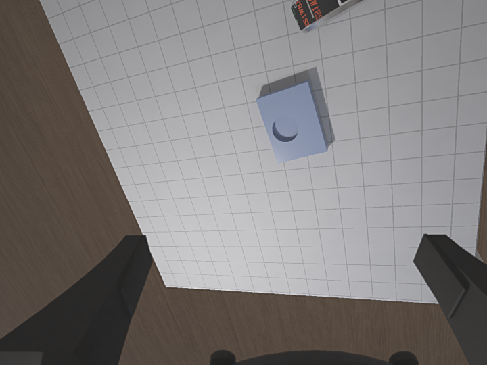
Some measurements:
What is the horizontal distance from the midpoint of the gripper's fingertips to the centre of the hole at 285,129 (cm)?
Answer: 7.5 centimetres
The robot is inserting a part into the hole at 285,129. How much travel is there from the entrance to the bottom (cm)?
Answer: 0.8 centimetres
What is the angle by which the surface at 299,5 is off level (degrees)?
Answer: 47 degrees
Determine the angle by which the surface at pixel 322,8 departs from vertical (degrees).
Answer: 74 degrees
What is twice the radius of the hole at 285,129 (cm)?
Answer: 3.6 centimetres
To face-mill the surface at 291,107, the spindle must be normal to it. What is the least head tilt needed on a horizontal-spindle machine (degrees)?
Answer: 90 degrees
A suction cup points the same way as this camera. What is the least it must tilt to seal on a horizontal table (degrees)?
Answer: 33 degrees
